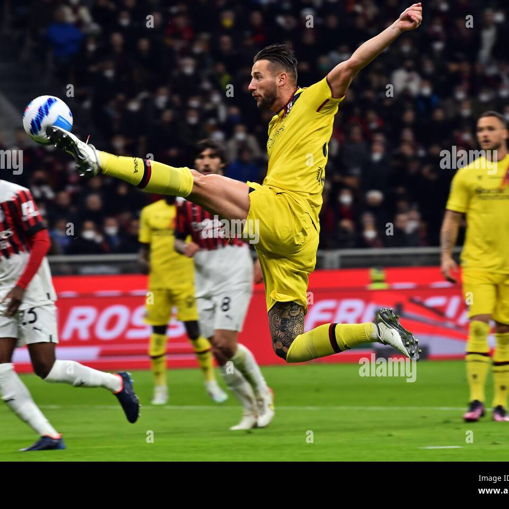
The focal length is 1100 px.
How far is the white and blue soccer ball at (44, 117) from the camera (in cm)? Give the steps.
Opposite edges: (22, 120), (73, 120)
Actual span ≈ 30.0 cm
Span in the image = 73 - 22 = 51 px
Depth = focal length * actual span / span in the image = 1100 * 30.0 / 51 = 647.1 cm
